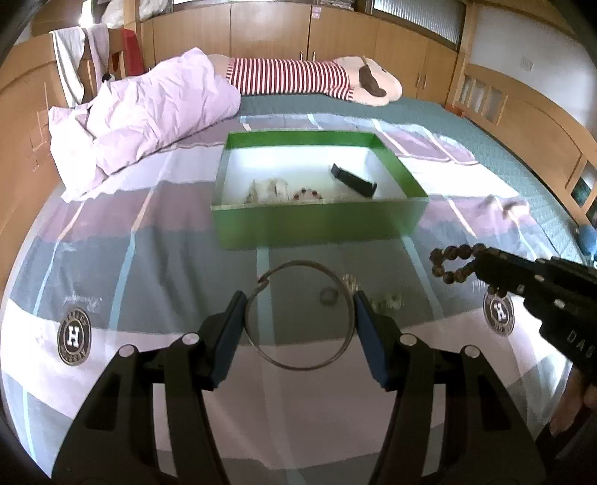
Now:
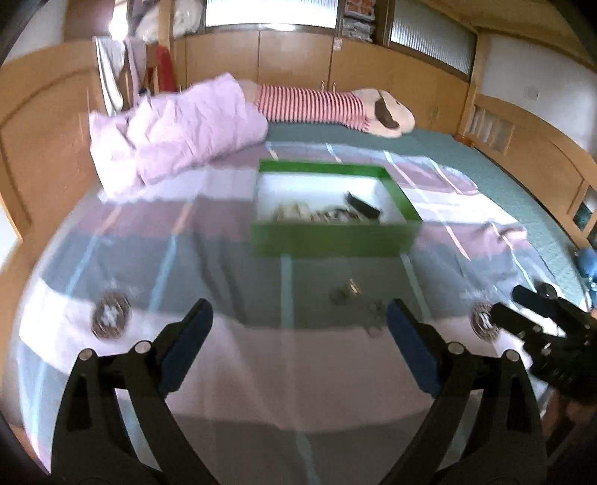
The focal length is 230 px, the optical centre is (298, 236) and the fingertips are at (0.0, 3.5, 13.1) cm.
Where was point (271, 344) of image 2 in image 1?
[249, 363]
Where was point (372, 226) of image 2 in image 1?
[365, 203]
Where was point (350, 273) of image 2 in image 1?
[340, 263]
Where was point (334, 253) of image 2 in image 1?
[320, 240]
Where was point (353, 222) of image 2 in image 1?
[341, 199]
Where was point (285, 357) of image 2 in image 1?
[266, 377]
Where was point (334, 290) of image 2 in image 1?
[322, 287]
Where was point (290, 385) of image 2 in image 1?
[275, 412]
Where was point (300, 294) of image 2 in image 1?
[281, 295]
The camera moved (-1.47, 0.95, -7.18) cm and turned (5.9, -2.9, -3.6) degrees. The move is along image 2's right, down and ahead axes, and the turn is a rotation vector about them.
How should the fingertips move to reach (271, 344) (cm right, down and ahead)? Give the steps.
Match in image 1: (249, 363)
Lens distortion: too large to triangulate
Depth by eye: about 25.3 cm
Right of the camera: about -3.2 cm
Down from the camera: about 13.0 cm
From the fingertips = (right, down, depth) - fingertips = (-3.2, 13.0, 25.3) - (0.0, 3.5, 13.1) = (-3.2, 9.5, 12.2) cm
Would closing now pinch that exact spot? no
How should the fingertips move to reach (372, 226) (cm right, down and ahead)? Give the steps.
Match in image 1: (365, 203)
Lens distortion: small
Without the rotation = (365, 203) rotated by (-5.9, 2.9, 3.6) degrees = (378, 231)
Parallax in x = 378 - 372 = 6 px, too small to triangulate
Depth by eye: about 32.4 cm
Right of the camera: about 10.9 cm
Down from the camera: about -1.5 cm
From the fingertips = (right, down, depth) - fingertips = (10.9, -1.5, 32.4) - (0.0, 3.5, 13.1) = (10.9, -5.0, 19.3) cm
Would closing now pinch that exact spot? no
